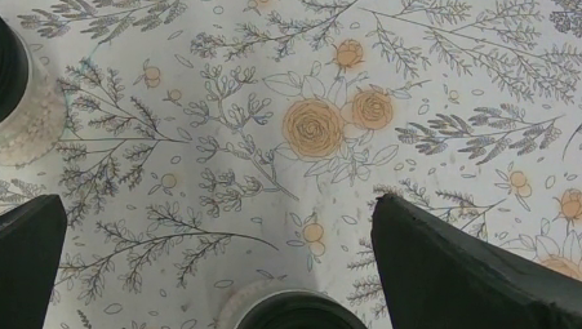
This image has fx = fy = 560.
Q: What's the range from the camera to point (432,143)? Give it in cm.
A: 37.4 cm or so.
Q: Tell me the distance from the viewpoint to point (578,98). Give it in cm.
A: I'd say 39.7 cm.
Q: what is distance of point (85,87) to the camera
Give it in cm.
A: About 33.7 cm from the camera.
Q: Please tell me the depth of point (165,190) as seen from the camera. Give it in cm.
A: It's roughly 33.7 cm from the lens.
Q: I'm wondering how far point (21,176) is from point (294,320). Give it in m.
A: About 0.197 m apart.
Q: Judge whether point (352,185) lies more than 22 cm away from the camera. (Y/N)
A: Y
